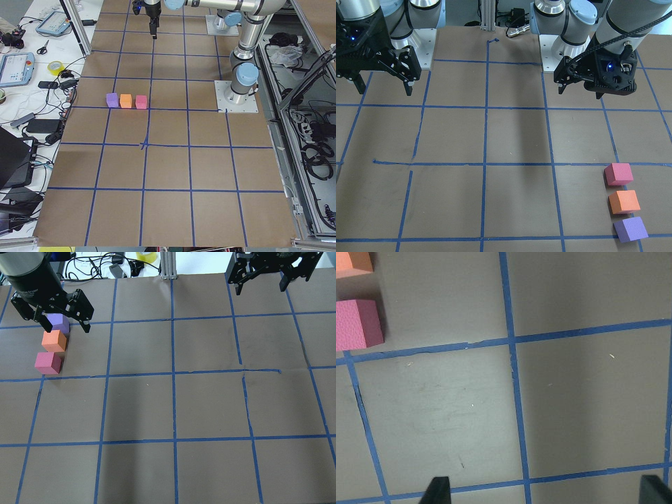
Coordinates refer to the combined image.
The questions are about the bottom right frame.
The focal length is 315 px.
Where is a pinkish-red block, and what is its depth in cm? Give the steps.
Pixel: (345, 325)
Endpoints: (342, 300), (348, 350)
Apparent size = √((348 − 342)² + (350 − 300)²) = 50 px
Actual size ≈ 6.0 cm
Depth = focal length × actual size / apparent size = 315 × 6.0 / 50 = 37.8 cm
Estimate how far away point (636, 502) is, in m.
0.558
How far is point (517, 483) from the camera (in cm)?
53.6
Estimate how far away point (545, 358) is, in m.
0.470
